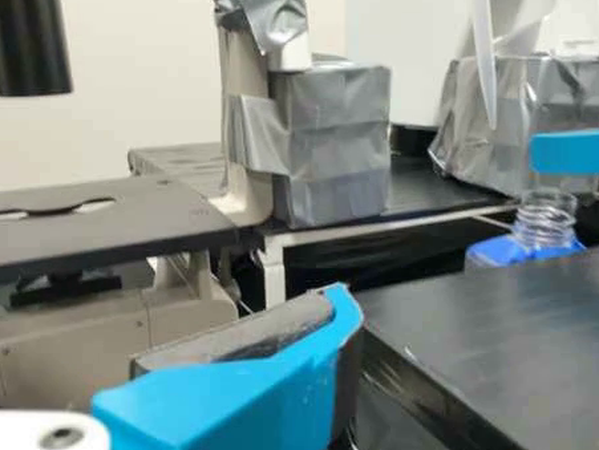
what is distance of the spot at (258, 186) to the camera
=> 41.3 cm
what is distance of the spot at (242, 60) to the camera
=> 38.7 cm
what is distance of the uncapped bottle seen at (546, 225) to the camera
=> 39.5 cm
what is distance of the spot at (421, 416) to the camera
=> 23.9 cm
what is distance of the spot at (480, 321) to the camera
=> 27.6 cm
